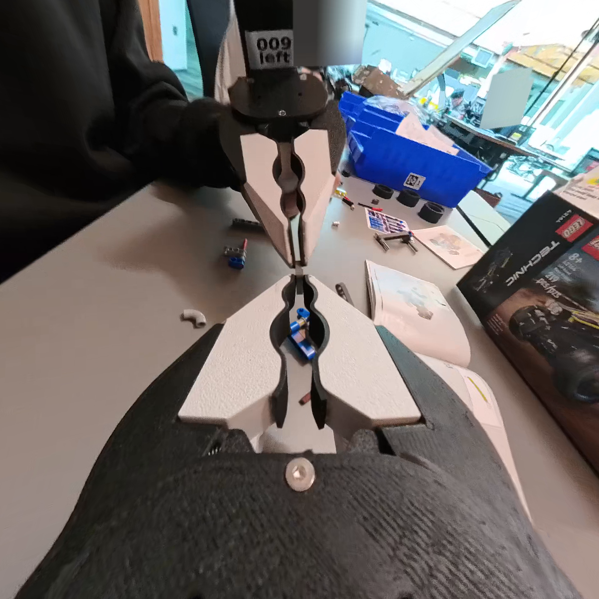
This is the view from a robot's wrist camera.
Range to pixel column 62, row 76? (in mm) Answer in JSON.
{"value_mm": 205}

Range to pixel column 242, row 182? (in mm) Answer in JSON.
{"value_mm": 170}

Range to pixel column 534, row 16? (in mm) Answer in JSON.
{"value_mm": 3725}

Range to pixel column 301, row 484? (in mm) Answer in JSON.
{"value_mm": 53}

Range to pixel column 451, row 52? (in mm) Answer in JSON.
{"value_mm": 1107}

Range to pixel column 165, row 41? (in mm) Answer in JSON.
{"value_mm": 3364}

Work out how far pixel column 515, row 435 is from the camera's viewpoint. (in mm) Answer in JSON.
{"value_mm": 213}

